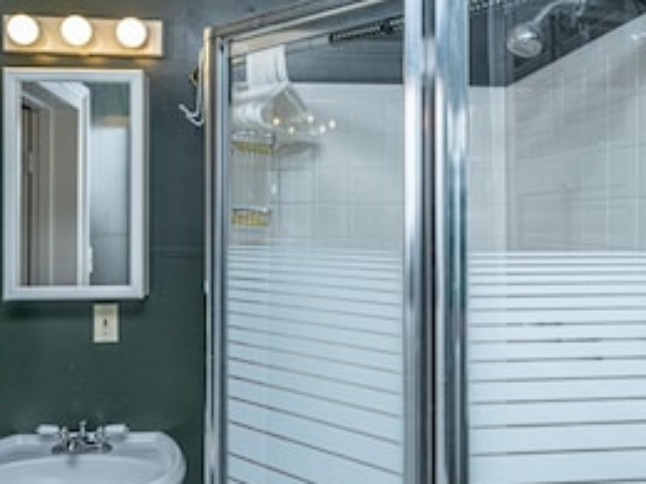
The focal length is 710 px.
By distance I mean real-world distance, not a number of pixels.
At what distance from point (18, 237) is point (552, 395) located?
1544 mm

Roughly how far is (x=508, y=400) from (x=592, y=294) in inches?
10.1

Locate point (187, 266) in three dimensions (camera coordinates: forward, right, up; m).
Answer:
(2.19, -0.41, -0.07)

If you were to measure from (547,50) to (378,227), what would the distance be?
481 mm

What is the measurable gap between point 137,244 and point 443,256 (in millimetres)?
1132

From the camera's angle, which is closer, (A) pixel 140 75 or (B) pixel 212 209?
(B) pixel 212 209

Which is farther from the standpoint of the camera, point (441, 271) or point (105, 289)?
point (105, 289)

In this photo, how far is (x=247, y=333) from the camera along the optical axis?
1.63m

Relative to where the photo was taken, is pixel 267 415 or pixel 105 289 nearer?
pixel 267 415

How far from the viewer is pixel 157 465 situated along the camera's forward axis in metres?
2.00

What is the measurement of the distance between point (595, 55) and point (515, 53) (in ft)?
0.61

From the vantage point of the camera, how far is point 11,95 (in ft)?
6.81

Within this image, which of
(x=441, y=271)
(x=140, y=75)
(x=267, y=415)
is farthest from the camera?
(x=140, y=75)

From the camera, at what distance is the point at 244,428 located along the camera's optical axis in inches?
64.5

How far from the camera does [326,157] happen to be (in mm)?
1512

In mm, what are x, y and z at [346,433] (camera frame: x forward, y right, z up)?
(1441, 48, -383)

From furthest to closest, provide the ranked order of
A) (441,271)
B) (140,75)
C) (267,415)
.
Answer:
(140,75)
(267,415)
(441,271)

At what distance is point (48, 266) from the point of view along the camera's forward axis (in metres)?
2.11

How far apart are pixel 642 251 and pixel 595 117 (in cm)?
28

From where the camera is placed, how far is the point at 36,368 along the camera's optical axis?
2152mm

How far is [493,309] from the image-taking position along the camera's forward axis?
1305 millimetres

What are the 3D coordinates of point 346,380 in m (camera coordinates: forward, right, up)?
(1.44, 0.05, -0.28)

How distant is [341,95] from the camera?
1.47 metres
